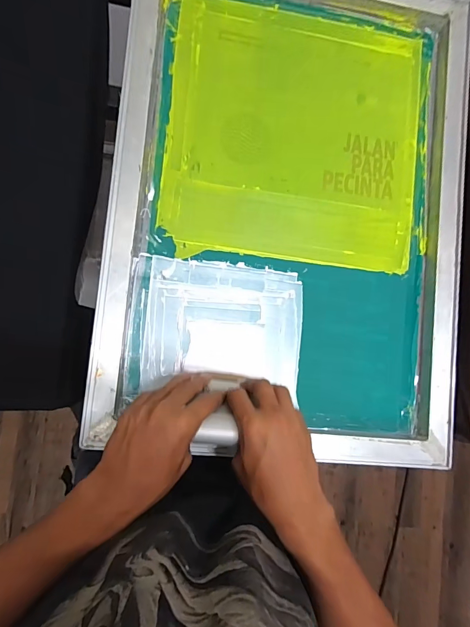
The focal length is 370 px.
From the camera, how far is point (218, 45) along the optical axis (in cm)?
53.7

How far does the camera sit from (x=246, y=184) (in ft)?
1.685

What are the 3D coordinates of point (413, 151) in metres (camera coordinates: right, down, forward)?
(0.257, -0.229, 0.555)

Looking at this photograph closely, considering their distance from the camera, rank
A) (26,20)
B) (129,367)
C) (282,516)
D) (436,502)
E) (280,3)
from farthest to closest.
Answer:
(436,502) → (280,3) → (26,20) → (129,367) → (282,516)

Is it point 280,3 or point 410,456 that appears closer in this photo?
point 410,456

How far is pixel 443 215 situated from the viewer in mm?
521

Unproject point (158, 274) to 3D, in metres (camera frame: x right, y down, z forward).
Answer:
(-0.097, -0.047, 0.481)

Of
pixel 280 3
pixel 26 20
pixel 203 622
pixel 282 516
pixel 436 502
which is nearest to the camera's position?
pixel 203 622

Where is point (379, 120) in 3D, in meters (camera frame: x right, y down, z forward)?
(0.207, -0.271, 0.556)

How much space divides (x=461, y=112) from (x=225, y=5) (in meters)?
0.359

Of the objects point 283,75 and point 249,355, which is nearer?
point 249,355

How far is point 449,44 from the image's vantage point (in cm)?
56.6

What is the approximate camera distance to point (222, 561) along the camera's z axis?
0.277 meters

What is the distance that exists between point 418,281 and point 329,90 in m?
0.298

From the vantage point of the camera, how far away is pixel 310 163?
535 mm

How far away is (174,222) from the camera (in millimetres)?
493

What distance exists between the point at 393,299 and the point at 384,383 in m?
0.119

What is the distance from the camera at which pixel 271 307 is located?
49.2 centimetres

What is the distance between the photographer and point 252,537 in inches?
11.91

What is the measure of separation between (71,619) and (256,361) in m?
0.319

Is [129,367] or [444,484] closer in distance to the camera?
[129,367]

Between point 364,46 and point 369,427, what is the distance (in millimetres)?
541

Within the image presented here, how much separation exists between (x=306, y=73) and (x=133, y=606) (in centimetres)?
63.4
